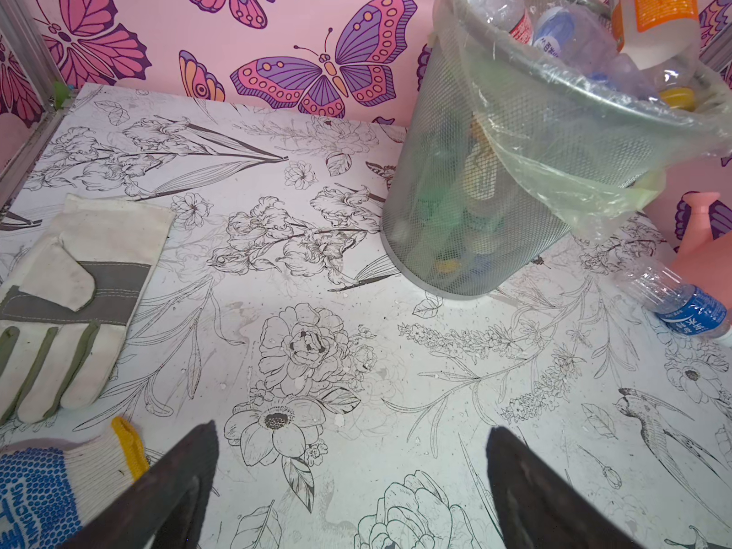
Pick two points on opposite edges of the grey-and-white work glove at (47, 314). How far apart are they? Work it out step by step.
Physical span ≈ 14.6 cm
Opposite edges: (2, 285), (117, 358)
Span in pixels = √((117 - 2)² + (358 - 285)²) = 136 px
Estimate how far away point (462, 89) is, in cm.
25.1
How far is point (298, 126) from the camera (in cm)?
58.3
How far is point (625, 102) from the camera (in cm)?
19.7
